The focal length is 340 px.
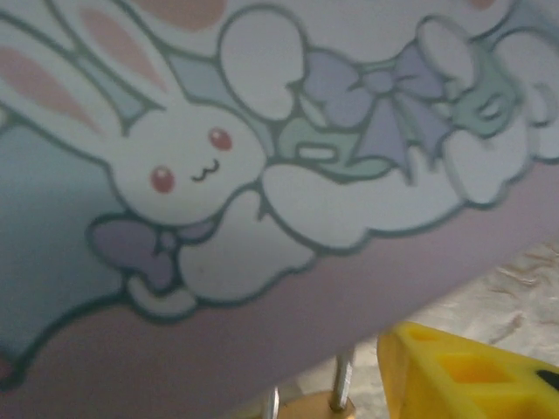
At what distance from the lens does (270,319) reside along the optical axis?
0.112 ft

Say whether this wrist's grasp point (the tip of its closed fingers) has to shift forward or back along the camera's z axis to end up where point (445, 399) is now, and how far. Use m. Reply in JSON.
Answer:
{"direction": "back", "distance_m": 0.038}

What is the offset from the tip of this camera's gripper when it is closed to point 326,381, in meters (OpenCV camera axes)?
(0.013, 0.023, 0.023)

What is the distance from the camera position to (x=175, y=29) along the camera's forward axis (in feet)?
0.104

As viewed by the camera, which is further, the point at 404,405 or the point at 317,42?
the point at 404,405

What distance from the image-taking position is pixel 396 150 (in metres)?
0.040

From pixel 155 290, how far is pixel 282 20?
0.030m

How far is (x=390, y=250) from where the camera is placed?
1.54 inches

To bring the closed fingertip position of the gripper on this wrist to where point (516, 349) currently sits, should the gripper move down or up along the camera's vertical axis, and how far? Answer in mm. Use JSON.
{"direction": "down", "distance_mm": 27}

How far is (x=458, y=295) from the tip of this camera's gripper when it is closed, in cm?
8.6

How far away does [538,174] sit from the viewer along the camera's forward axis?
5.0cm

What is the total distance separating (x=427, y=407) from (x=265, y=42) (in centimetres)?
6.5

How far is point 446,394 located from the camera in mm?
56

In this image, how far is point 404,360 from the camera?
0.071 m

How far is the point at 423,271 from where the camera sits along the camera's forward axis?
0.041 meters

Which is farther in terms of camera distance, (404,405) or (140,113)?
(404,405)

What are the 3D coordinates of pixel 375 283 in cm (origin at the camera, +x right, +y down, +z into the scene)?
(1.0, 0.8, 3.8)

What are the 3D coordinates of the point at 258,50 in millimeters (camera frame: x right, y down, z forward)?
(-2, -16, 34)

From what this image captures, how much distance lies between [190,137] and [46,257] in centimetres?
1.5

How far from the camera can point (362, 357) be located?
12.2 centimetres

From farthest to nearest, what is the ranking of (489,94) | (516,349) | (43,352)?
(516,349) → (489,94) → (43,352)

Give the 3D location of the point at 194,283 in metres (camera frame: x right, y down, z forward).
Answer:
(-0.008, 0.007, 0.032)

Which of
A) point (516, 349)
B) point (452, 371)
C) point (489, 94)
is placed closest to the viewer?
point (489, 94)

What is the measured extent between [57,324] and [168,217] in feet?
0.038

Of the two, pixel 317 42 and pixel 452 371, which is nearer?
pixel 317 42

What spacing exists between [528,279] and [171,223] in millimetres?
181

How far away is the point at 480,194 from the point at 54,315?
0.161 feet
